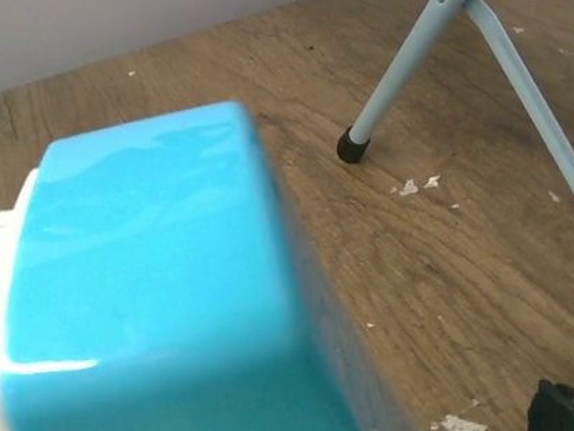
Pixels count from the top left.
measured depth of the spot at pixel column 440, row 424 = 23.3 cm
direct distance the spot at pixel column 383, row 130–the spot at pixel column 426, row 96 = 5.9 cm
the spot at pixel column 429, row 399 depth value = 24.2 cm
